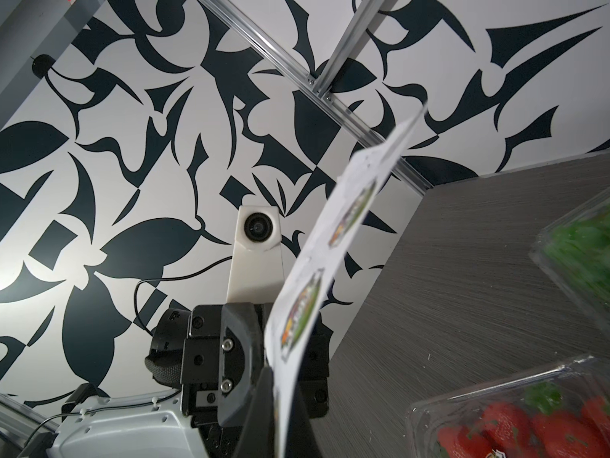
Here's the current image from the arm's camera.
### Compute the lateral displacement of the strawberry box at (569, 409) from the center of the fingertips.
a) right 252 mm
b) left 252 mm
a) right 252 mm

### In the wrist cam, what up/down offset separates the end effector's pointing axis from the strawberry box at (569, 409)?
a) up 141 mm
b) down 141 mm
b) down 141 mm

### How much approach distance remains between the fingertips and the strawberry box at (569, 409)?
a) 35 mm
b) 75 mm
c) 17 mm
b) 75 mm

